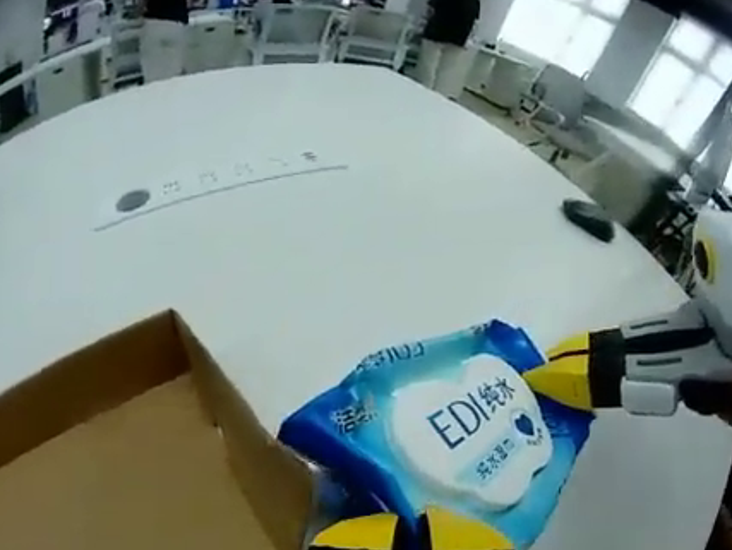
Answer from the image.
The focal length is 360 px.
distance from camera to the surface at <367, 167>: 440 millimeters
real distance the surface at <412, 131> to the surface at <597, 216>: 325 millimeters
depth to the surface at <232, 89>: 618 millimeters
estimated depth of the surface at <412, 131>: 569 millimeters
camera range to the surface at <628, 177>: 1598 millimeters
